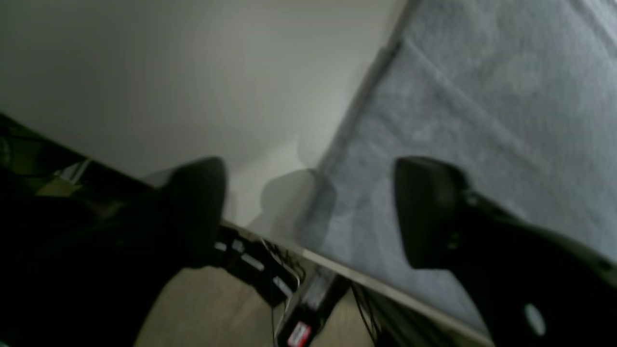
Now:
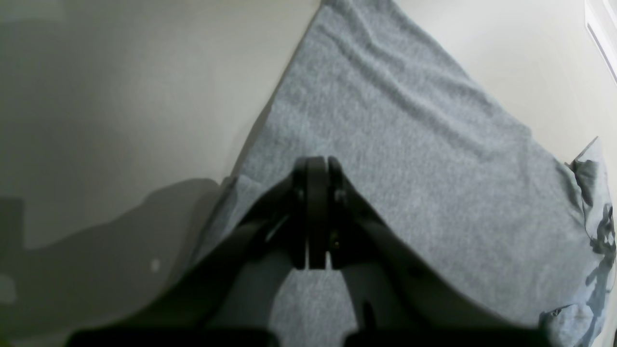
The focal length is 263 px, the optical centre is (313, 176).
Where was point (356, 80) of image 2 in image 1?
out of view
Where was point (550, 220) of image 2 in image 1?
out of view
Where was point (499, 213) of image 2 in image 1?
out of view
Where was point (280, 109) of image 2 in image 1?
out of view
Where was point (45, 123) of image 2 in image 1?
out of view
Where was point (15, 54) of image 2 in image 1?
out of view
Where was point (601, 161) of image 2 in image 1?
out of view
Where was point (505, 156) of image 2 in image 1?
out of view
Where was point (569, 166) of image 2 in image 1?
out of view
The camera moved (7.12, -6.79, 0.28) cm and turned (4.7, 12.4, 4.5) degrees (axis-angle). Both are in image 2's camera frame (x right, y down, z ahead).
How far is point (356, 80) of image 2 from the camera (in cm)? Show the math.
Same point in image 1: out of view, so can't triangulate
Depth by eye ≈ 22.4 cm
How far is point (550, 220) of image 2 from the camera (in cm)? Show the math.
Same point in image 1: out of view, so can't triangulate
Depth by eye ≈ 33.9 cm
